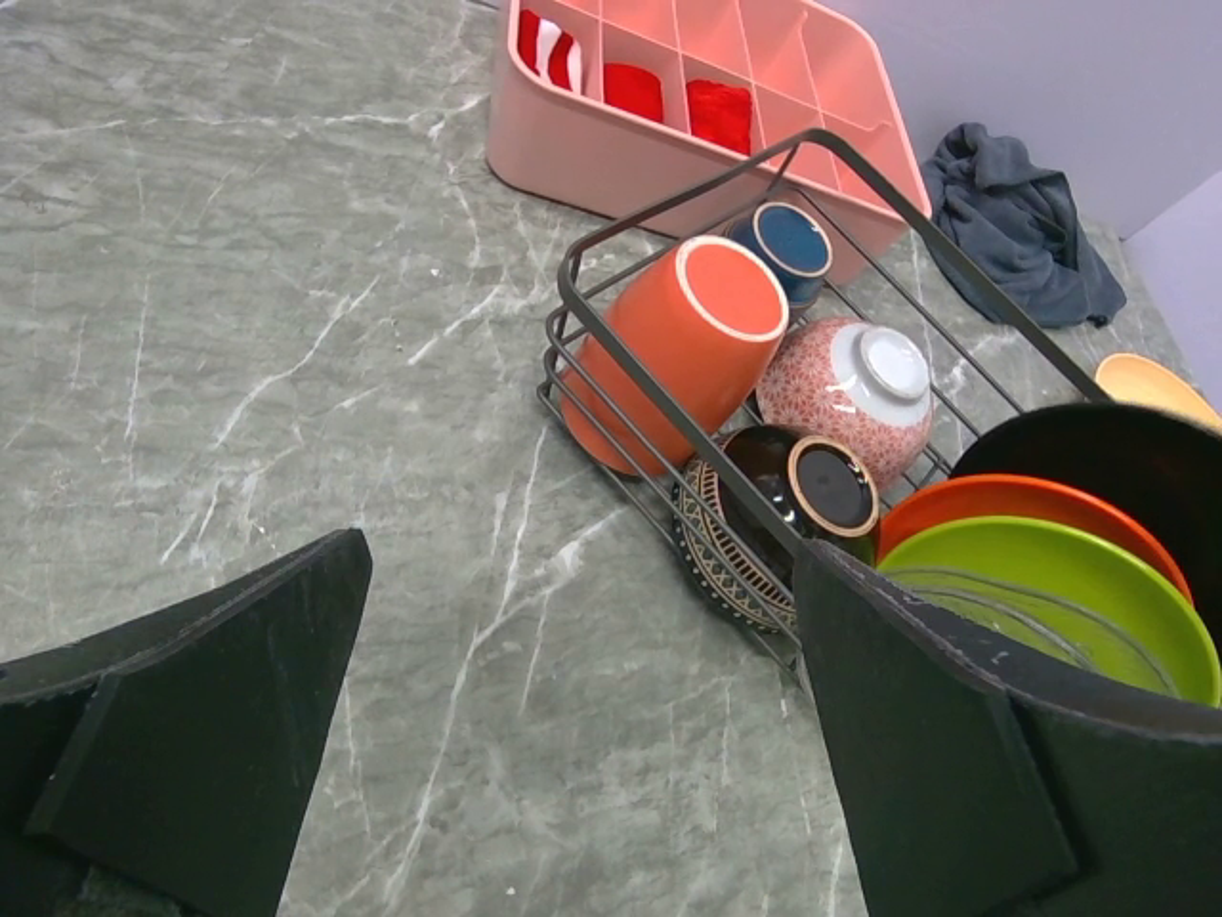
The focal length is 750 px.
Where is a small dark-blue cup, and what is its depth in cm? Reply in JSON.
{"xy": [791, 243], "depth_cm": 39.6}
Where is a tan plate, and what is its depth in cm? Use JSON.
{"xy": [1135, 381], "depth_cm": 65.7}
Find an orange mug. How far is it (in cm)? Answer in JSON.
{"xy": [701, 316], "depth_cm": 30.7}
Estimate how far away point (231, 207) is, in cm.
39.3
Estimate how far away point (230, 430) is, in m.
0.34
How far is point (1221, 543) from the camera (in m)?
0.33
